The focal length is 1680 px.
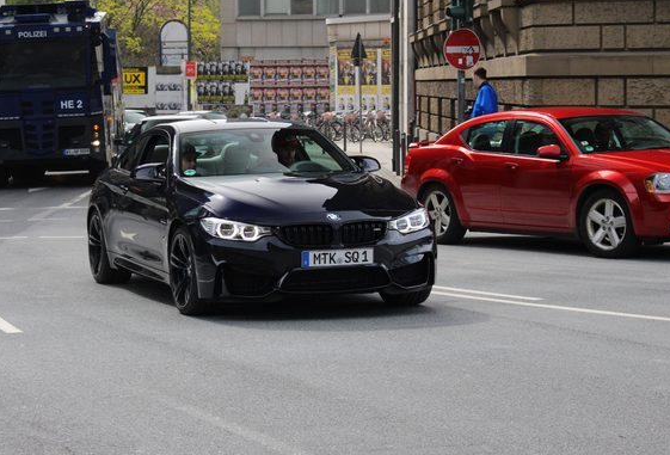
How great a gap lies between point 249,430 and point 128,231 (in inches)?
232

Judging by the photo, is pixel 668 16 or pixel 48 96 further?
pixel 48 96

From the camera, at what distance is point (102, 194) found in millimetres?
13683

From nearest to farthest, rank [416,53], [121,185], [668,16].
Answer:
1. [121,185]
2. [668,16]
3. [416,53]

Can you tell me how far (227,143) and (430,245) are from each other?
75.2 inches

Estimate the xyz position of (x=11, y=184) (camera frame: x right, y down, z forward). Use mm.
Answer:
(-6853, -910, 35426)

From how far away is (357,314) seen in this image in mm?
11280

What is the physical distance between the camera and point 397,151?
35.0 meters

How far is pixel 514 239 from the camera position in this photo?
744 inches

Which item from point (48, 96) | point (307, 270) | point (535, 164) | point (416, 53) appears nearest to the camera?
point (307, 270)

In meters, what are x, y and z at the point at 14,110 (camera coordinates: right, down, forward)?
(-6.12, -2.24, 31.99)

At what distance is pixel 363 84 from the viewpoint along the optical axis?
6317 centimetres

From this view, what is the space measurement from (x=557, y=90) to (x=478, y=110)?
3.06 metres

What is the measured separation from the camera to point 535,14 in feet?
85.0

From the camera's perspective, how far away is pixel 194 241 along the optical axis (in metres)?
11.0

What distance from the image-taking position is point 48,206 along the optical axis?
27.2m

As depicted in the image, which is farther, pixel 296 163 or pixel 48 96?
pixel 48 96

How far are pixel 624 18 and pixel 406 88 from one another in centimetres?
2300

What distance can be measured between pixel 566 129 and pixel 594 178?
0.93 m

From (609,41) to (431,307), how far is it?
14.9 meters

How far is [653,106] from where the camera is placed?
2546 centimetres

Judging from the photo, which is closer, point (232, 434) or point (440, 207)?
point (232, 434)

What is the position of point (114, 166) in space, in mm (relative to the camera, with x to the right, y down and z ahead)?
(-1839, -507, 13932)
